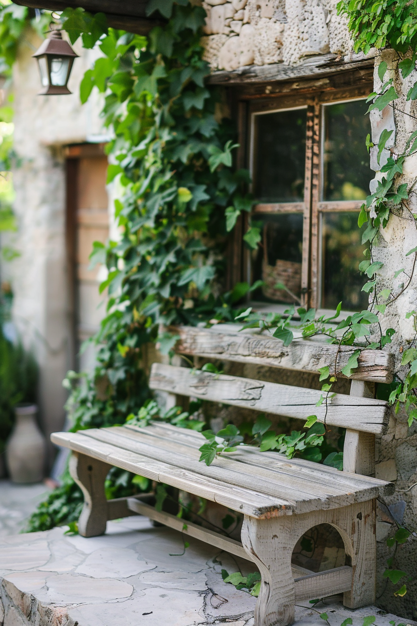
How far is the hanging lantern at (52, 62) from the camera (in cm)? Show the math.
Endpoints: (55, 29), (55, 94)
Actual span ≈ 30.9 cm
Span in the image = 94 − 29 = 65 px
Focal length ≈ 640 px
Depth = focal length × actual span ÷ span in the image = 640 × 30.9 ÷ 65 = 304.2 cm
